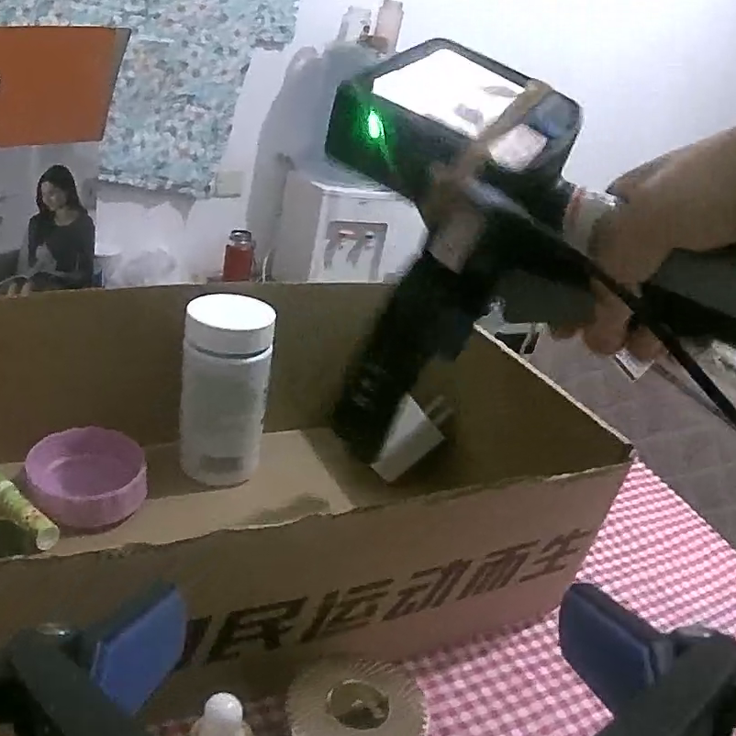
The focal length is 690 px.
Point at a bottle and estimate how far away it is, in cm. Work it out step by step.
Position in the image: (227, 391)
Edges: (217, 487), (232, 294)
Size in pixels = √((232 - 217)² + (487 - 294)²) = 194 px
Actual size ≈ 11.7 cm
Distance from the camera = focal length × actual size / size in pixels = 690 × 11.7 / 194 = 41.6 cm
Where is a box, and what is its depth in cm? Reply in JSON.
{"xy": [275, 552], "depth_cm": 23.8}
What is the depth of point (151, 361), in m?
0.409
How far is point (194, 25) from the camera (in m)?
1.561
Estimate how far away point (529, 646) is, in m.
0.352
